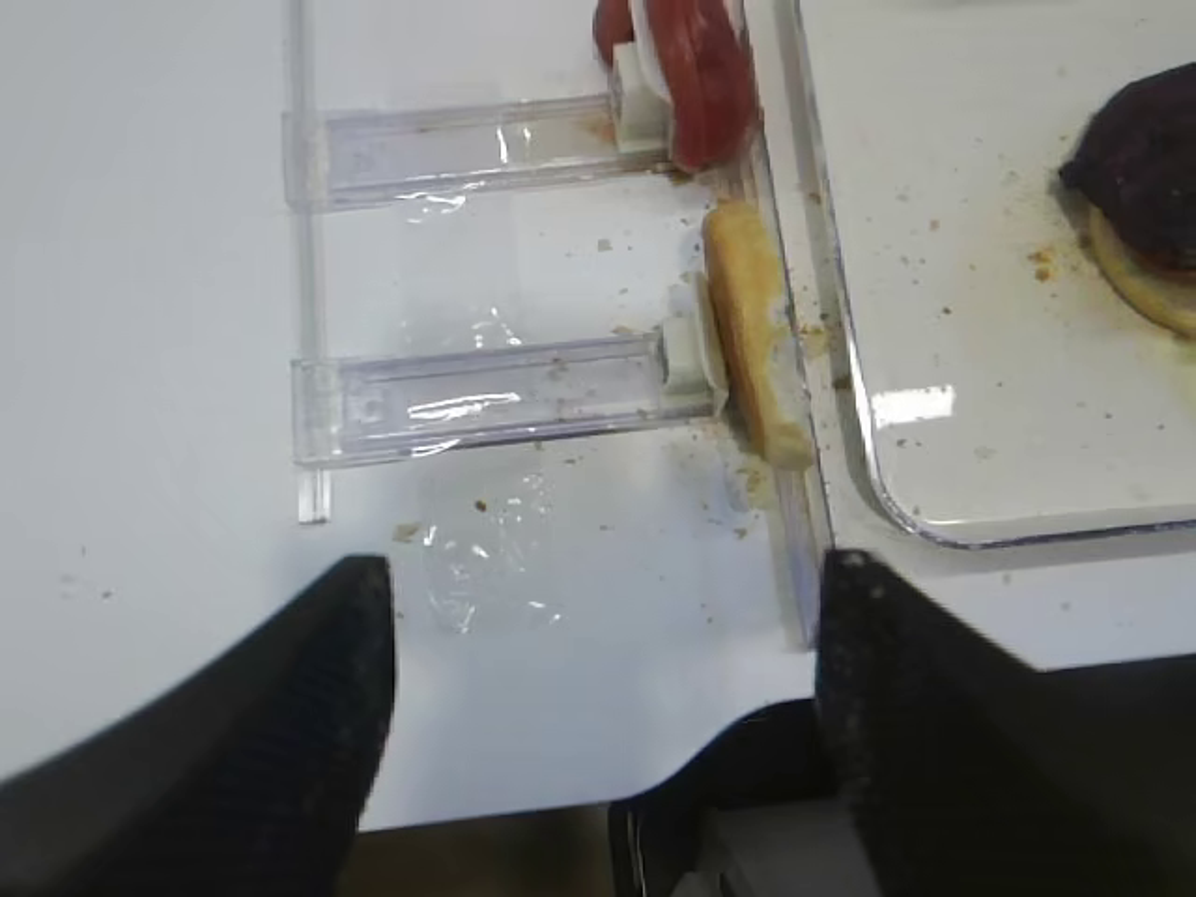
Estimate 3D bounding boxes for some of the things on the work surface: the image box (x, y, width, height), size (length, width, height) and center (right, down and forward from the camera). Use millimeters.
1. clear plastic rail: [293, 318, 426, 149]; [152, 40, 44]; [-36, -25, 318] mm

